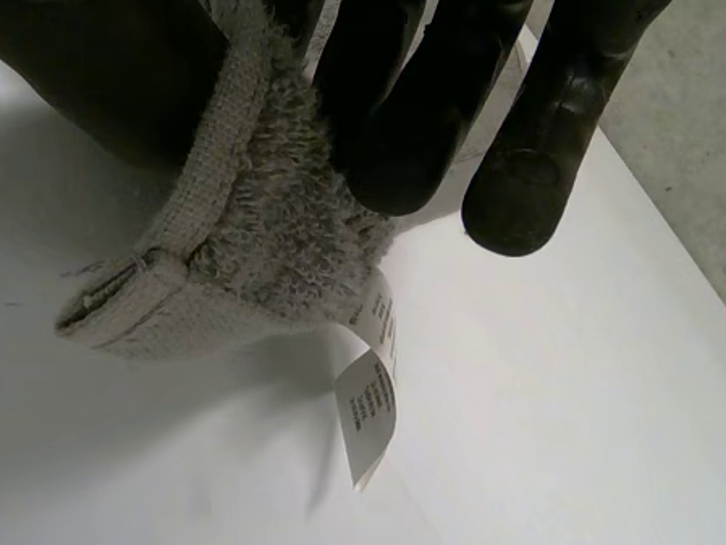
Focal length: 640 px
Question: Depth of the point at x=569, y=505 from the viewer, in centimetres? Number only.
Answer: 23.7

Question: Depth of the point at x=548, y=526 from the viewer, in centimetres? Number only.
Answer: 22.0

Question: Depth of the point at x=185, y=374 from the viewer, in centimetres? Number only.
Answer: 14.5

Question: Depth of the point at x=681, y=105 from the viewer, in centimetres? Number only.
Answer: 60.1

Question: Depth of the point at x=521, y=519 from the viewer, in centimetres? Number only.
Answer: 21.0

